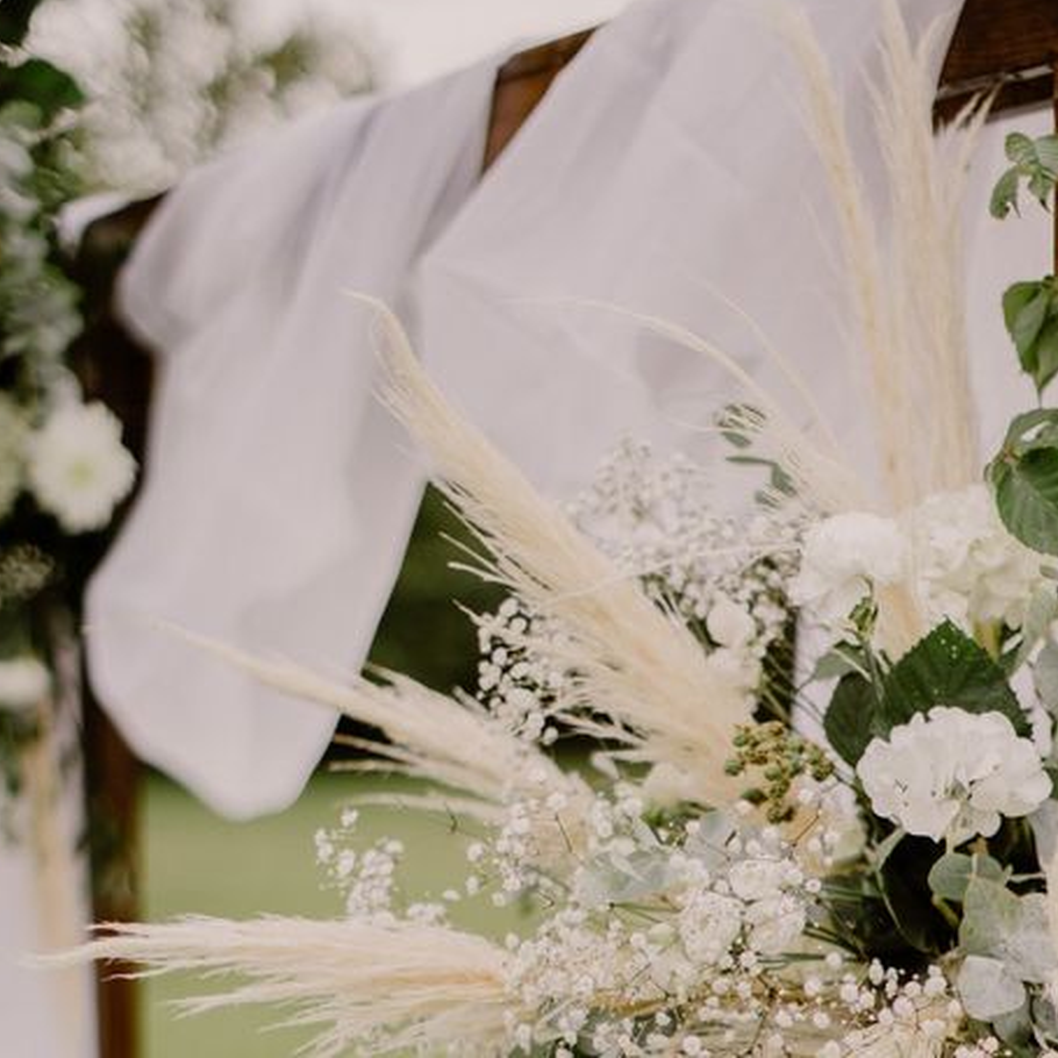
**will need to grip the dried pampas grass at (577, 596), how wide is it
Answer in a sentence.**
In reality, the dried pampas grass at (577, 596) is 0.09 m wide.

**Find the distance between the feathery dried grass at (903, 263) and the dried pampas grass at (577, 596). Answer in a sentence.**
A string stretched from the feathery dried grass at (903, 263) to the dried pampas grass at (577, 596) would measure 0.37 m.

